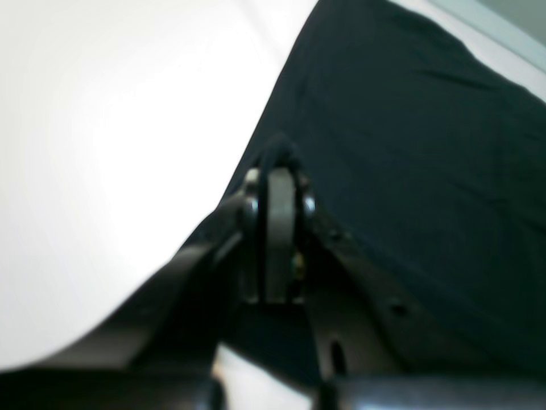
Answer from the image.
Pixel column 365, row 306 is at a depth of 2.5 in.
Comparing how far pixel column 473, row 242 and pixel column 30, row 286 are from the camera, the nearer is pixel column 30, row 286.
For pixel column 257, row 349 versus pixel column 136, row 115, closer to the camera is pixel column 257, row 349.
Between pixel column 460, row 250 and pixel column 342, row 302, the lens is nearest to pixel column 342, row 302.
